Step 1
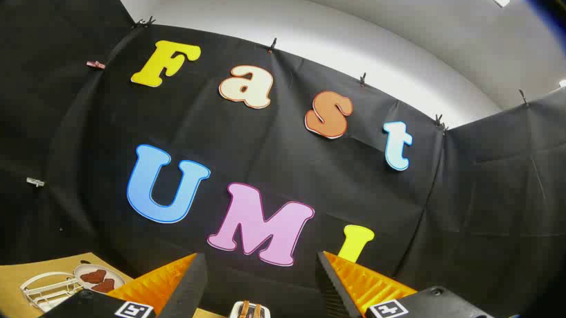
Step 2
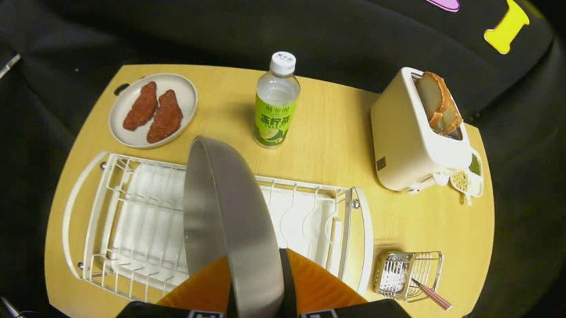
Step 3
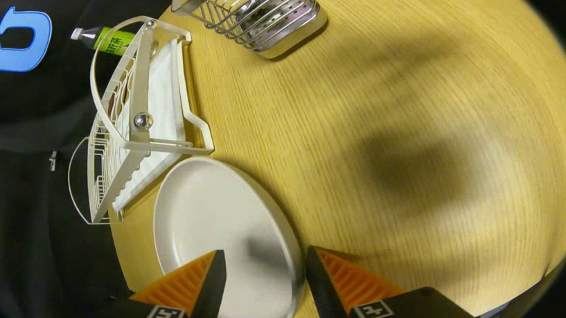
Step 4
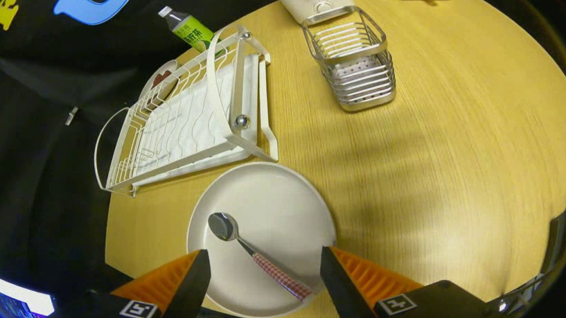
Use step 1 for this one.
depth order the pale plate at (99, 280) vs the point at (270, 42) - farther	The point at (270, 42).
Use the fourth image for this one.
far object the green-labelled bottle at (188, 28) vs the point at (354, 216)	The green-labelled bottle at (188, 28).
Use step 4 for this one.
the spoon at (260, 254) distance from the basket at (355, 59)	24.9 centimetres.
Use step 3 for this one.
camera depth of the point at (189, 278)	9.4 centimetres.
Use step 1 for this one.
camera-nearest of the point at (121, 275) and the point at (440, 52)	The point at (121, 275).
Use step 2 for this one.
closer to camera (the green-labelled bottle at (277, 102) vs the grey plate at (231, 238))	The grey plate.
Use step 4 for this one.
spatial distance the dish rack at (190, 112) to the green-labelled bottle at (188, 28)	22.4 centimetres.
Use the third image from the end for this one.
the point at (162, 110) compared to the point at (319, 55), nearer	The point at (162, 110).
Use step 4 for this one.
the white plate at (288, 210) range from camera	24.7 centimetres.
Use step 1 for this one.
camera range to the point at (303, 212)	86.9 centimetres.
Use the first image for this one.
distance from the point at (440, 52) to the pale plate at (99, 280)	277.4 centimetres.
